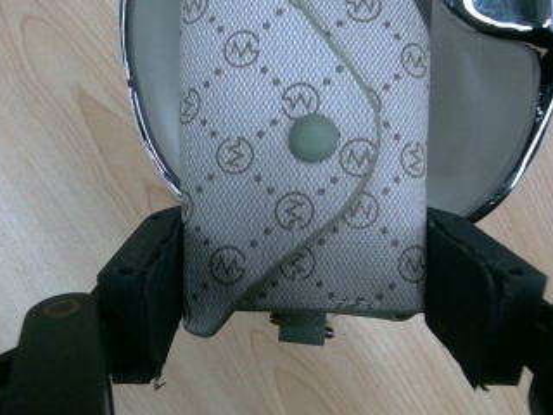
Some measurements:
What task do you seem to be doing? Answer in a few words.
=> Gripping a small patterned pouch.
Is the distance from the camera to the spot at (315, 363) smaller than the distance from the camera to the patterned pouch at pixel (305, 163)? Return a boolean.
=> False
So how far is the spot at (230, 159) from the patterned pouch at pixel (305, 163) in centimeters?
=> ~1.5 centimeters.
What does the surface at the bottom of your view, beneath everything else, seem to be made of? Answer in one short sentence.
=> It seems to be made of wood or a wood-look laminate.
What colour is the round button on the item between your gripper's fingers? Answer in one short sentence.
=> The round button is a muted green.
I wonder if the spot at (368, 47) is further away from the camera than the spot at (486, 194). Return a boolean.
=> False
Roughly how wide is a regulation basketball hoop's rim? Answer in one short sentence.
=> A regulation basketball rim is about 46 centimetres (18 inches) across on the inside.
